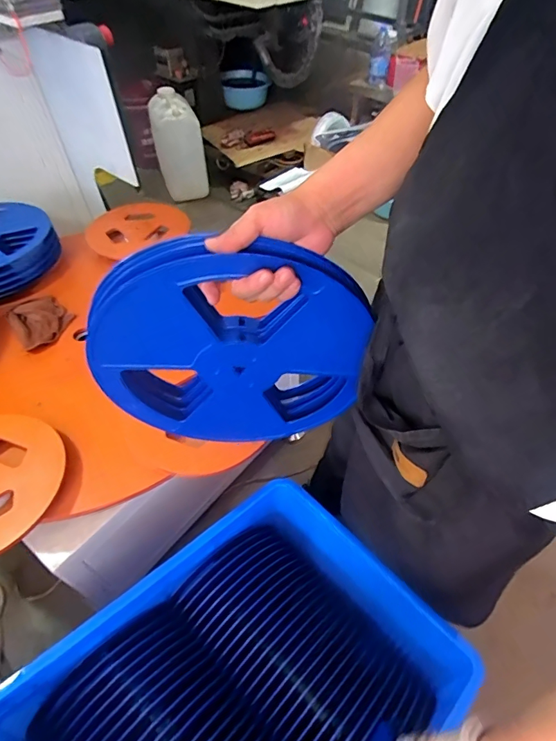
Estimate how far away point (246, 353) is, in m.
0.499
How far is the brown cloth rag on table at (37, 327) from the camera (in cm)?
99.1
